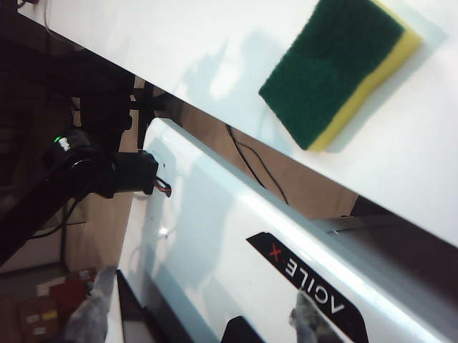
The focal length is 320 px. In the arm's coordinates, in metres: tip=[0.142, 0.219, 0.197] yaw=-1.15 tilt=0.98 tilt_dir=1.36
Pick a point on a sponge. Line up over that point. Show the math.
Sponge: at (353, 43)
Where the gripper would land: (436, 226)
Offset right in the image ~ -0.041 m
Offset up in the image ~ 0.116 m
Image right, in the arm's axes = (cos(yaw), sin(yaw)) = (cos(-1.15), sin(-1.15)) = (0.408, -0.913)
Image up, in the arm's axes = (-sin(yaw), cos(yaw)) = (0.913, 0.408)
Move = offset right * image right + offset up * image up = -0.041 * (0.408, -0.913) + 0.116 * (0.913, 0.408) = (0.089, 0.085) m
Goal = tip + move = (0.142, 0.219) + (0.089, 0.085) = (0.231, 0.304) m
Length of the move = sqrt(0.089**2 + 0.085**2) = 0.123 m
Lined up to begin with (within 0.02 m)? 0.123 >= 0.02, so no
